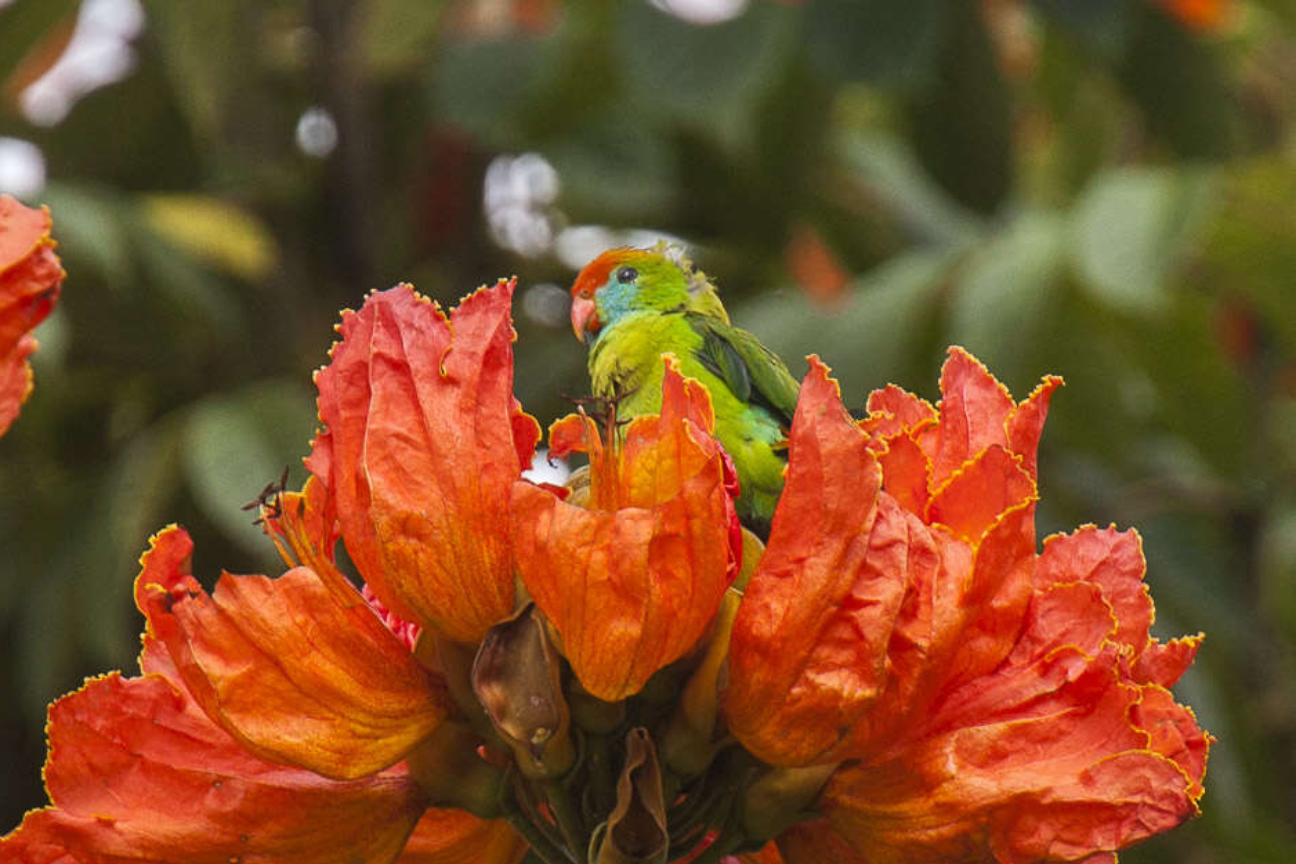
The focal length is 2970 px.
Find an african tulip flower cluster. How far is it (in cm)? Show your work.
Location: (640, 689)
Opposite edges: (62, 698), (1197, 726)
Size in the image = √((1197 - 62)² + (726 - 698)²) = 1135 px
Actual size ≈ 34.1 cm
Distance = focal length × actual size / size in the image = 2970 × 34.1 / 1135 = 89.2 cm
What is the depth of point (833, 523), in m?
0.869
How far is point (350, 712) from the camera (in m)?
0.889
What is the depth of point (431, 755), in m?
0.916
